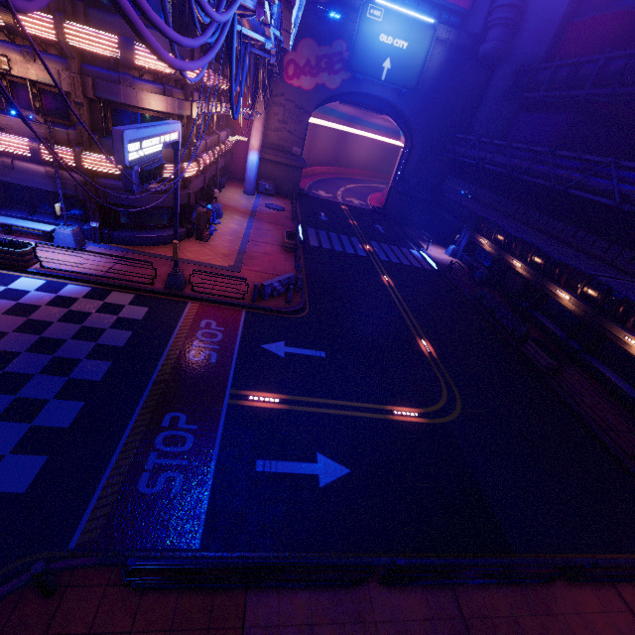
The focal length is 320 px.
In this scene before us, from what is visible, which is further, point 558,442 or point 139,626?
point 558,442

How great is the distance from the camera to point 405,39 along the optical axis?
30.4 m

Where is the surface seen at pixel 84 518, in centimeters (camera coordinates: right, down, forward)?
(-536, 463, 732)

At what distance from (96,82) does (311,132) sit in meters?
41.5

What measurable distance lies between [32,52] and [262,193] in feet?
76.5

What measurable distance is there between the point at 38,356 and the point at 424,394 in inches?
574

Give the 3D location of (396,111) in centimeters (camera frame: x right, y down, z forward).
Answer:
(903, -2357, 3634)

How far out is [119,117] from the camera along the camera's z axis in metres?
15.5

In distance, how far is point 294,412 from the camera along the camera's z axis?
11344 mm

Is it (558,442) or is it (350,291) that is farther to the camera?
(350,291)

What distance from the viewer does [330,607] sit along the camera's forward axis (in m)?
6.89

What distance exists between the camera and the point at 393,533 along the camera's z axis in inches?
342

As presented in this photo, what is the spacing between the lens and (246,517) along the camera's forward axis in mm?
8148

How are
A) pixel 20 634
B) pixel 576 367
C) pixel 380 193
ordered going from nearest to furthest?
pixel 20 634, pixel 576 367, pixel 380 193

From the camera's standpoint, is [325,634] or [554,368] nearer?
[325,634]

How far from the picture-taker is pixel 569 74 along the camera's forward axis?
25469 mm

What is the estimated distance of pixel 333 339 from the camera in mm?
15680

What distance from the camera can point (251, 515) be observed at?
8.21 meters

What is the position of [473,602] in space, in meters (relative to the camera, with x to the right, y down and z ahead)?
(3.75, 6.84, 7.61)

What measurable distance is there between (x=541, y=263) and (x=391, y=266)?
10732 millimetres

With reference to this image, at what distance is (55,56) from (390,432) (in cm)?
2068

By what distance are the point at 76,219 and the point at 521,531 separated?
24.2 meters

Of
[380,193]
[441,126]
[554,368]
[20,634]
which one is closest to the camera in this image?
[20,634]
